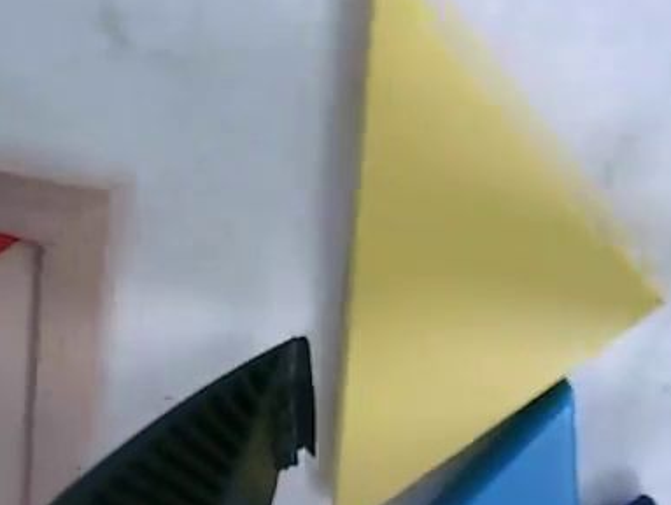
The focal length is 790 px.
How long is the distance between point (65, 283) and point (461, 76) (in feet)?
0.228

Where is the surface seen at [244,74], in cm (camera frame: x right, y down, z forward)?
(-1.4, -2.7, 12.0)

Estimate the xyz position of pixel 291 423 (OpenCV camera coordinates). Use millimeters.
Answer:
(-7, 25, 118)

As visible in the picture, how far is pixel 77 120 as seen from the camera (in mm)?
125

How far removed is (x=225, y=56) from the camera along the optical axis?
0.393 feet

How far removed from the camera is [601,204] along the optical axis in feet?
0.401

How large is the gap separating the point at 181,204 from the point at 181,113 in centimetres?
1.5

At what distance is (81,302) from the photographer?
128mm

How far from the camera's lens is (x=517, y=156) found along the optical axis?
0.386 ft

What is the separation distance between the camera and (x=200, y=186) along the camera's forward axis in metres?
0.127

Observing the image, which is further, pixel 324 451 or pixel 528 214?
pixel 324 451

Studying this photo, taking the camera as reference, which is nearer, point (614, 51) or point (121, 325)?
point (614, 51)

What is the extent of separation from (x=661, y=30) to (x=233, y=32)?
6.3 cm

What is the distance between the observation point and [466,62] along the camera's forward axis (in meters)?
0.116

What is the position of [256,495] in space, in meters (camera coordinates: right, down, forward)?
(-0.011, 0.032, 0.106)

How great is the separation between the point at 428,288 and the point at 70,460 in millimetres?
69

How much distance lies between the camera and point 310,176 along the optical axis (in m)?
0.125

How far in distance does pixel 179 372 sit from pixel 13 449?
0.035 metres

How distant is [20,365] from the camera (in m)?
0.139

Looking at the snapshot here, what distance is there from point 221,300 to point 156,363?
0.017 m
